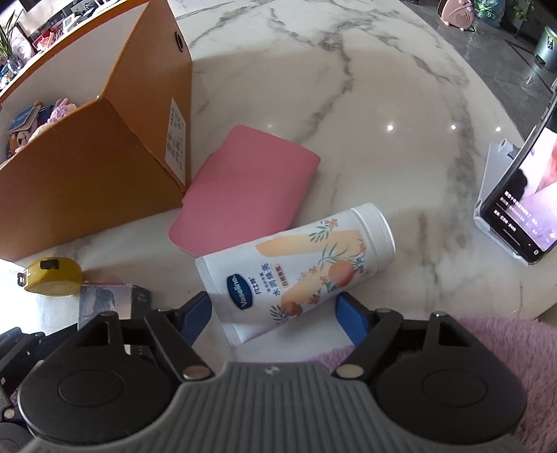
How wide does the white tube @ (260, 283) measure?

4.3cm

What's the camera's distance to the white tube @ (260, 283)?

12.2cm

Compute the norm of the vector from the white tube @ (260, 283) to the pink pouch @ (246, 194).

6.9cm

